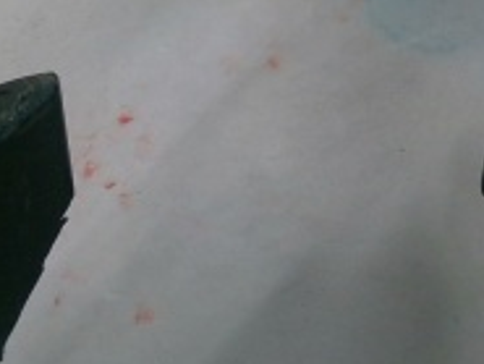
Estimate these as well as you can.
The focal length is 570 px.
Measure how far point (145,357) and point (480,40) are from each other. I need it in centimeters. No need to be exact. ~11 centimeters
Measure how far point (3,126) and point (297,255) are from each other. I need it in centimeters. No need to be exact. ~7 centimeters
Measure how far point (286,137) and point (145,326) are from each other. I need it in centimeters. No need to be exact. ~6 centimeters
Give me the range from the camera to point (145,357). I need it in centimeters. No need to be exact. ~13 centimeters
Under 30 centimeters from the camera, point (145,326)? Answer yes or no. yes
